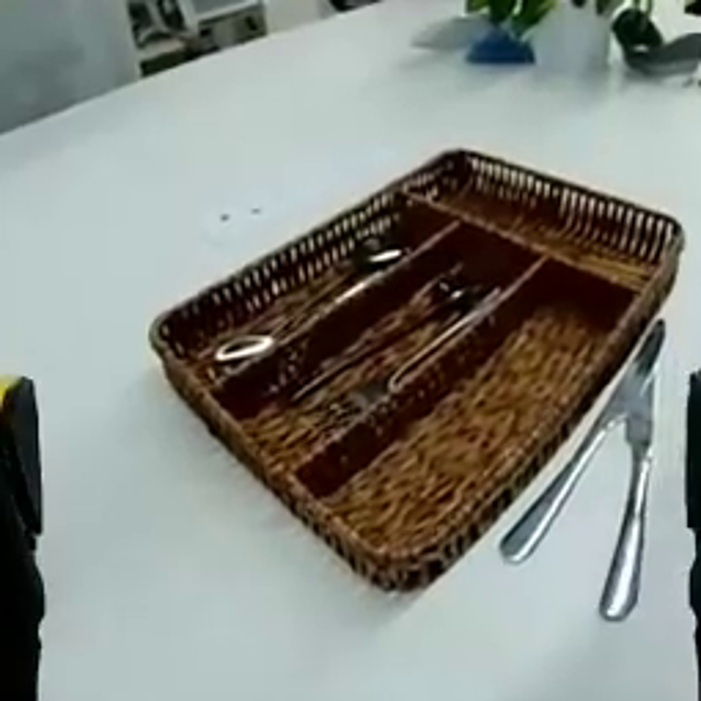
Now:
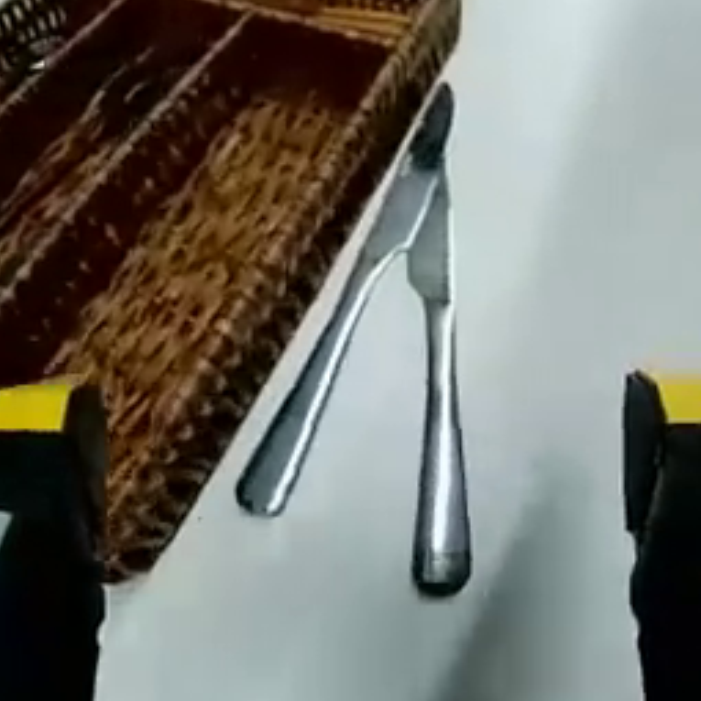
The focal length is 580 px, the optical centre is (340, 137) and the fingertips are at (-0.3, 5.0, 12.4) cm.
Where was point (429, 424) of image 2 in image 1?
[625, 522]
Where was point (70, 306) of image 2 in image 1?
[404, 422]
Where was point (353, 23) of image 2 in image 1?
[609, 270]
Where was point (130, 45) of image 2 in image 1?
[448, 259]
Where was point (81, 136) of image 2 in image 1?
[411, 315]
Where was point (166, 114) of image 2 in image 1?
[488, 317]
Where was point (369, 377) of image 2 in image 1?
[593, 490]
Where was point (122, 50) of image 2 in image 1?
[442, 262]
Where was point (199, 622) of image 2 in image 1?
[460, 616]
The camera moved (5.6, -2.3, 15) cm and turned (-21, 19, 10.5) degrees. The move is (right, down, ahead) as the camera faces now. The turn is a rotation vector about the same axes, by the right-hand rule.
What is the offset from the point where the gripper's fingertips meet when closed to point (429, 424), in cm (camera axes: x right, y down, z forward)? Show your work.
Same point in image 1: (625, 522)
Lens distortion: too large to triangulate
Depth ≈ 18.8 cm
Right of the camera ≈ 3.2 cm
Down from the camera ≈ 10.3 cm
From the fingertips = (right, down, depth) − fingertips = (3.2, 10.3, 18.8) − (-0.3, 5.0, 12.4) = (3.5, 5.3, 6.4) cm
Is that point where the fingertips would close? no
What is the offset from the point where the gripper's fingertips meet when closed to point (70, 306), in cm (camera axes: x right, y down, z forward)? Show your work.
Same point in image 1: (404, 422)
Lens distortion: too large to triangulate
Depth ≈ 21.6 cm
Right of the camera ≈ -11.3 cm
Down from the camera ≈ 7.0 cm
From the fingertips = (right, down, depth) − fingertips = (-11.3, 7.0, 21.6) − (-0.3, 5.0, 12.4) = (-11.0, 2.0, 9.2) cm
Is that point where the fingertips would close? no
